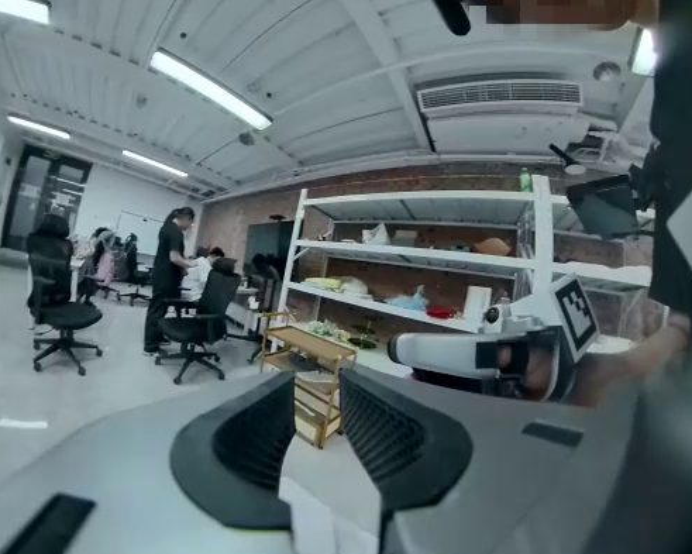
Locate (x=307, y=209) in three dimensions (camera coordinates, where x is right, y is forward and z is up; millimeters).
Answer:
(-508, 2773, 925)

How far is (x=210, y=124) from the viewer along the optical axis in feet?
6.81

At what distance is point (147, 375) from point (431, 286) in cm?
262.7

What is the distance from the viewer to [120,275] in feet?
7.52

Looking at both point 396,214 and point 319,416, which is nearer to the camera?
point 319,416

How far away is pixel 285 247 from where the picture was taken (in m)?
2.30

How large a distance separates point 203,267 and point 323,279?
158.0cm

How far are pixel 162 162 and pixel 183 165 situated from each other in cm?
51.4

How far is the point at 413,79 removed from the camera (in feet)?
4.46

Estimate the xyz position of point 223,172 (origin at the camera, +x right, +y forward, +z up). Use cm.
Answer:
(-241.9, 353.1, 209.5)

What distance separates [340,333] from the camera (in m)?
1.83

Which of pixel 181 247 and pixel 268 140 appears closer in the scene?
pixel 181 247

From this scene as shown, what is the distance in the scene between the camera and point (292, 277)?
2063 millimetres

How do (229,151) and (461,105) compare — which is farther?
(229,151)

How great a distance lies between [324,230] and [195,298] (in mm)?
1846

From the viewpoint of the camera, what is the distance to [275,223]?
242.3cm

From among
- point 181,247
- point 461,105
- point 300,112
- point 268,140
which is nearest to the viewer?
point 461,105

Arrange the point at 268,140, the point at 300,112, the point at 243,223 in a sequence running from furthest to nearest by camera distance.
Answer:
the point at 243,223 > the point at 268,140 > the point at 300,112

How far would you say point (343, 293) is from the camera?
5.656ft

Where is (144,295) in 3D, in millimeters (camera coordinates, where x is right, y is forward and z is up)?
(-3598, 2850, -391)

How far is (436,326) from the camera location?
1.92 meters

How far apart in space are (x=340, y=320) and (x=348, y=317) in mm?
107

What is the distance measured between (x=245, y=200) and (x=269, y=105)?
7.240 ft
